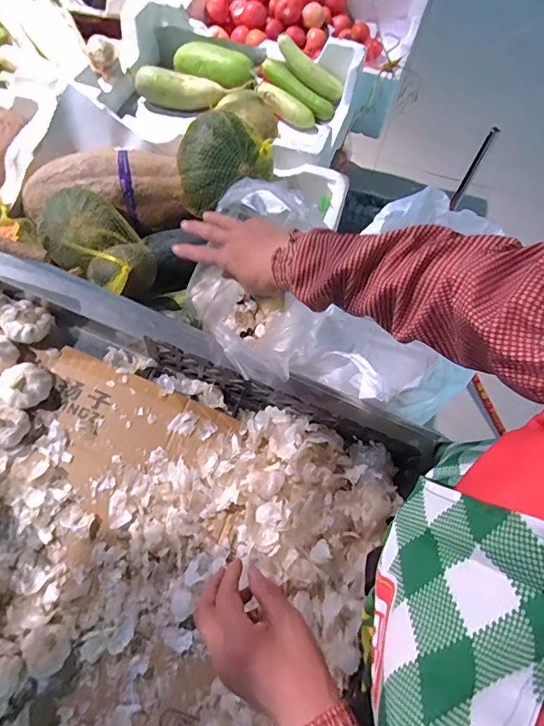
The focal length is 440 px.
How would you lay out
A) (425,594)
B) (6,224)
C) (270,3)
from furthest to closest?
(270,3) → (6,224) → (425,594)

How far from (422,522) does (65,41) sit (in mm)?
1301

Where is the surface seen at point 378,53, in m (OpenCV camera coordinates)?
(0.303, -0.876, 1.235)

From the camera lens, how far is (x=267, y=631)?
352 mm

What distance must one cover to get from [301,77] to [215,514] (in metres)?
1.018

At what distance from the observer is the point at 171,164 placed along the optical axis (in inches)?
31.44

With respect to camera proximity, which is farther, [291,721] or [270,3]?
[270,3]

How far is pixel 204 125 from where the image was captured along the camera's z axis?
0.721 metres

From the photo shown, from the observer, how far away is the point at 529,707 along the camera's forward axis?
0.486ft

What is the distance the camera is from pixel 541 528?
180 millimetres

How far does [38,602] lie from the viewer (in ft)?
1.625

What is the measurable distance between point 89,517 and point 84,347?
233 millimetres

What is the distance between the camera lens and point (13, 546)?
1.668 feet

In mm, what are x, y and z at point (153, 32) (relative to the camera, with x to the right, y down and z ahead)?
(-293, -817, 1075)

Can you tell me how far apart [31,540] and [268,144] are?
698mm

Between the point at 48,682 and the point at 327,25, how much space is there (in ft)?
5.185

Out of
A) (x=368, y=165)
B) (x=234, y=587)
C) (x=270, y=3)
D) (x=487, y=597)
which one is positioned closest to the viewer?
(x=487, y=597)

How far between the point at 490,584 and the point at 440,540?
0.120 feet

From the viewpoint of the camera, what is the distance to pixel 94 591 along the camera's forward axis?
20.21 inches

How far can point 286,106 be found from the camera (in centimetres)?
104.6

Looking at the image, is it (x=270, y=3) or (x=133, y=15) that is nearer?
(x=133, y=15)

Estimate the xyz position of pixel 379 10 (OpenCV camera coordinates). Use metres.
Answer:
(0.319, -1.046, 1.292)

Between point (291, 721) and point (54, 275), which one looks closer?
point (291, 721)
